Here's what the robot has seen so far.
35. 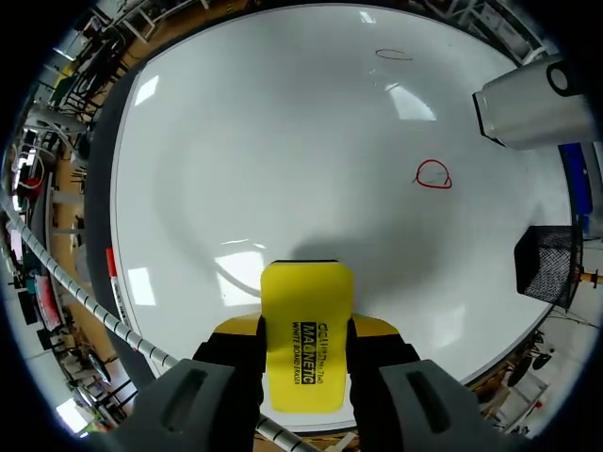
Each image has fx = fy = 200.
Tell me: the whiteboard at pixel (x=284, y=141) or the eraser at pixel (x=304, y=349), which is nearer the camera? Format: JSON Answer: {"result": "eraser"}
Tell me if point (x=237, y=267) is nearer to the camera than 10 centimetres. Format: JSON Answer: {"result": false}
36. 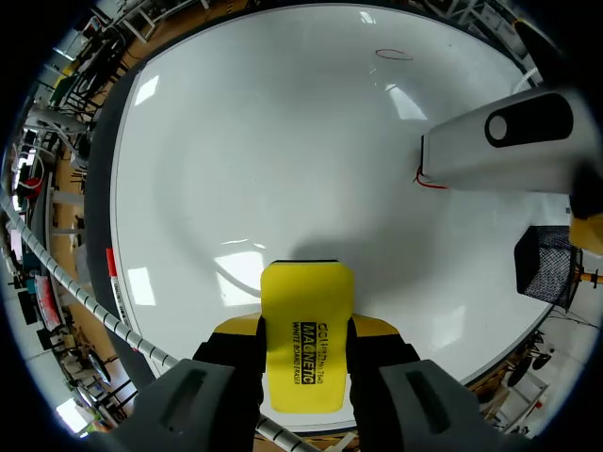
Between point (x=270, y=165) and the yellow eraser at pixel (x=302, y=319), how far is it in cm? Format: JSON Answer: {"result_cm": 11.7}
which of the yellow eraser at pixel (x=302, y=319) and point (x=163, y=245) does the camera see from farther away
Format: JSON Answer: {"result": "point (x=163, y=245)"}
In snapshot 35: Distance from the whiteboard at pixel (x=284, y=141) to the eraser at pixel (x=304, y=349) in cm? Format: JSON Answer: {"result_cm": 14.9}
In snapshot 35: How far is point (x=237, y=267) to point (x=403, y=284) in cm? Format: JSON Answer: {"result_cm": 13.7}
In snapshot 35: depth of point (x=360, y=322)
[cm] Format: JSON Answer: {"result_cm": 9.0}
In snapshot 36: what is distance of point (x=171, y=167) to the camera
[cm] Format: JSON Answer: {"result_cm": 15.6}
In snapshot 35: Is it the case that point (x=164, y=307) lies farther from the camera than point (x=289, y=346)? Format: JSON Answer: {"result": true}
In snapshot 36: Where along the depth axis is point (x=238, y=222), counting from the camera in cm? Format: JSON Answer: {"result_cm": 15.2}
